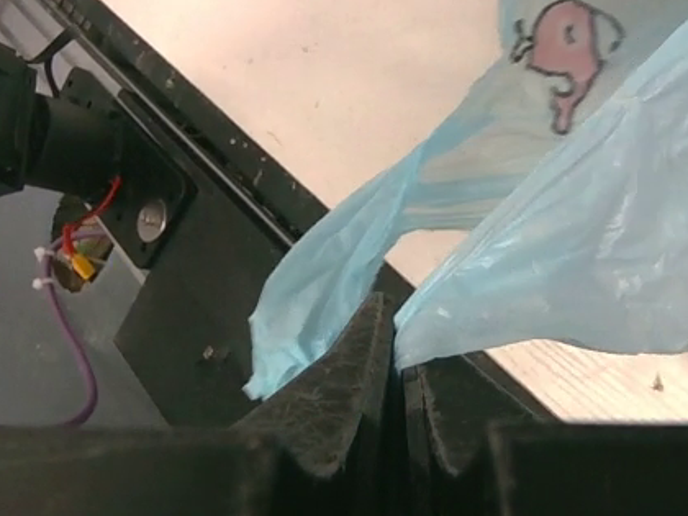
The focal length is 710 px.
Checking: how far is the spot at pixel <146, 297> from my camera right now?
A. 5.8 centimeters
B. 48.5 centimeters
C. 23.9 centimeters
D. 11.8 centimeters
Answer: B
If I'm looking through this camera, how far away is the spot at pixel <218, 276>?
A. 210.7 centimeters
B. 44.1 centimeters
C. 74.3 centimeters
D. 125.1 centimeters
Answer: B
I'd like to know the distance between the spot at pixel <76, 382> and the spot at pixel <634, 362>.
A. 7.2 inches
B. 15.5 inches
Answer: B
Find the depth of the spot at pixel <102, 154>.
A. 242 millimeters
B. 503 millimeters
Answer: B
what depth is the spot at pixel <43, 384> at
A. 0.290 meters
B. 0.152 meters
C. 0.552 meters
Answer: C
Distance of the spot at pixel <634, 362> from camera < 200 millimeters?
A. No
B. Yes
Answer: A
